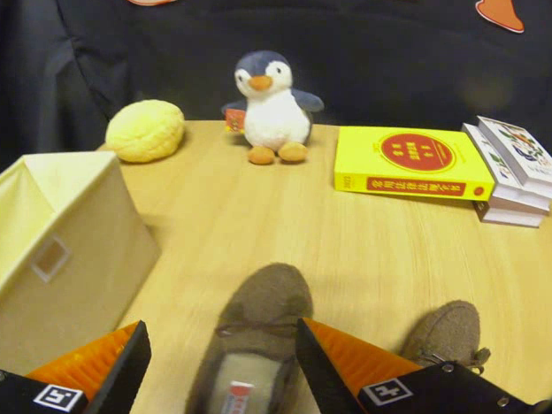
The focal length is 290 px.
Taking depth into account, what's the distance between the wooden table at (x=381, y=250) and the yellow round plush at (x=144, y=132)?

~46.2cm

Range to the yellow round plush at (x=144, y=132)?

Around 48.6cm.

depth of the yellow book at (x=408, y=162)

Roughly 43.1cm from the viewpoint.

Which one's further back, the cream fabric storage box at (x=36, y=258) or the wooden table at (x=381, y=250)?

Farther: the wooden table

